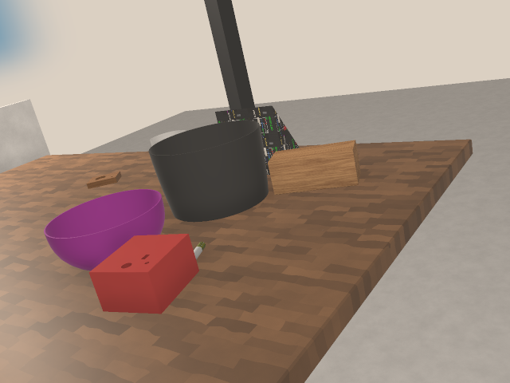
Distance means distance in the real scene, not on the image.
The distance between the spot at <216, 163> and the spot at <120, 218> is 18.8 cm.
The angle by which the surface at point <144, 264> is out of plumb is 89°.
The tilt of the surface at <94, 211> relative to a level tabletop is 82°.
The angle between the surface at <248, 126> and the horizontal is 89°.
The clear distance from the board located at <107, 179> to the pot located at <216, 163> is 29.7 cm.
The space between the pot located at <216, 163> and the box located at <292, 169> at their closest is 0.7 cm.
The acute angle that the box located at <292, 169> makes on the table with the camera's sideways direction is 15°.
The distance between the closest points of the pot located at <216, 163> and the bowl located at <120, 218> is 3.3 cm.
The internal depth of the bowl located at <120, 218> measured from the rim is 7.0 cm.
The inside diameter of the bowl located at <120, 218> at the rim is 16.9 cm.
